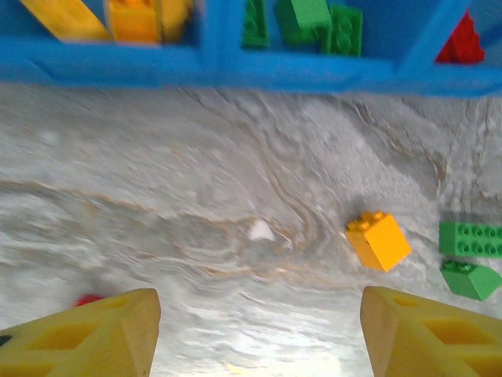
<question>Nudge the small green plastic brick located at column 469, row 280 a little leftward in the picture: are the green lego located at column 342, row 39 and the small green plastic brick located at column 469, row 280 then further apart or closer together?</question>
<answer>closer together</answer>
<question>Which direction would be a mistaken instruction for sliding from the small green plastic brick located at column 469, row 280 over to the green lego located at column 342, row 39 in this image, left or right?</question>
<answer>right</answer>
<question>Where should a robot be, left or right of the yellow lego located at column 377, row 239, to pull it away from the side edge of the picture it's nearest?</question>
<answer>left</answer>
